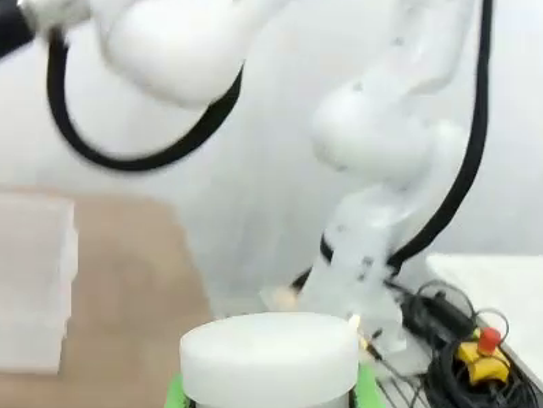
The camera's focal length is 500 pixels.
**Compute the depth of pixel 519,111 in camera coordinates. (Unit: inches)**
62.1in

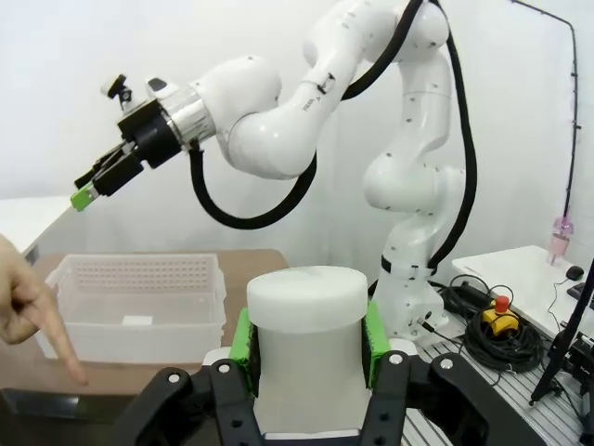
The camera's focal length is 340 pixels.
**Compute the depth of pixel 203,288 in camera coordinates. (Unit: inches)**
23.1in

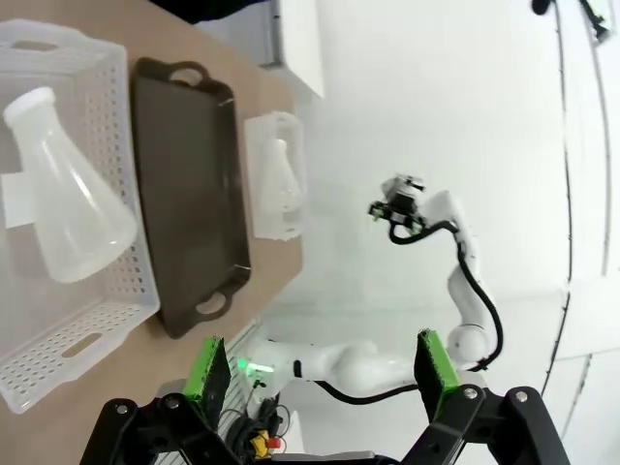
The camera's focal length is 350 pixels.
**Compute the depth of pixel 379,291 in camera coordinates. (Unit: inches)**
67.3in

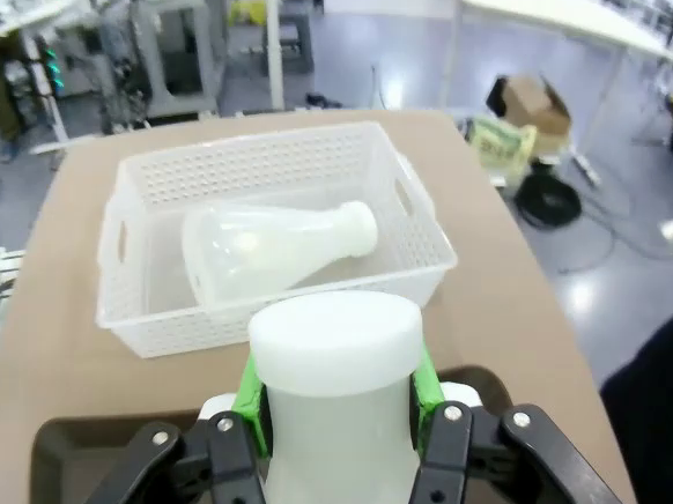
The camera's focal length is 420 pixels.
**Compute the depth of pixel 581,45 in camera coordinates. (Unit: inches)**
138.1in

